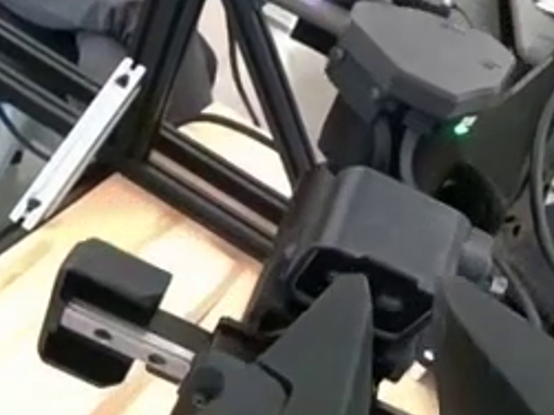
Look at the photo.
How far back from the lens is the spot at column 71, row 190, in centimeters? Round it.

60 centimeters.

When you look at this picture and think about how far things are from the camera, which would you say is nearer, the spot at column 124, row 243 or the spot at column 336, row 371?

The spot at column 336, row 371.

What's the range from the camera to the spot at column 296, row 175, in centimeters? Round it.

56 centimeters.

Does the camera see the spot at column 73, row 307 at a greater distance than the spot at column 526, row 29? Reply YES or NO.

NO.

